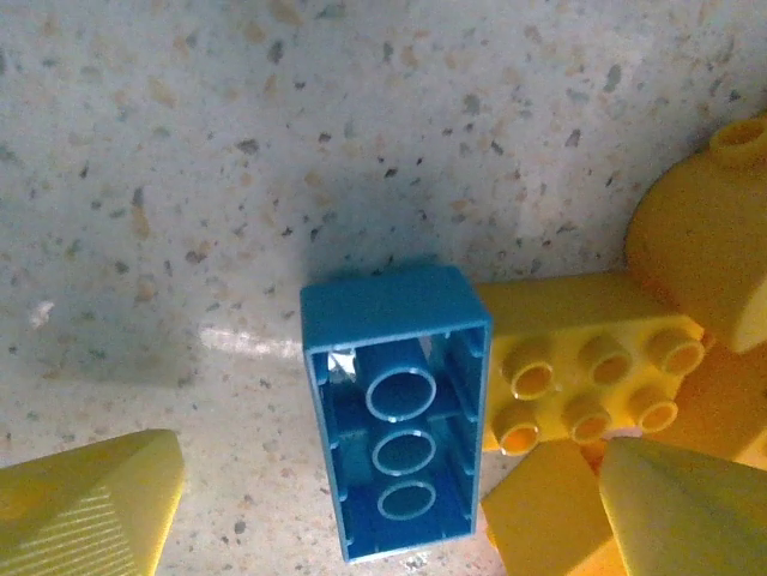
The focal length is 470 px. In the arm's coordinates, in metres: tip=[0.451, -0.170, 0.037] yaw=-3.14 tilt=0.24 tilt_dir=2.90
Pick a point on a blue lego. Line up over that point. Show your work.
Blue lego: at (397, 421)
Spot straight below the gripper: (389, 458)
Gap right in the picture ~ 0.002 m
Gap up in the picture ~ 0.008 m
Picture right, in the arm's axes = (cos(yaw), sin(yaw)) = (cos(-3.14), sin(-3.14)) = (-1.000, -0.002)
Picture up, in the arm's axes = (-sin(yaw), cos(yaw)) = (0.002, -1.000)
Move = gap right * picture right + gap up * picture up = 0.002 * (-1.000, -0.002) + 0.008 * (0.002, -1.000) = (-0.002, -0.008) m
Target = tip + move = (0.451, -0.170) + (-0.002, -0.008) = (0.449, -0.178) m
Length of the move = sqrt((-0.002)**2 + (-0.008)**2) = 0.008 m
Already lined up (within 0.02 m)? 0.008 < 0.02, so yes
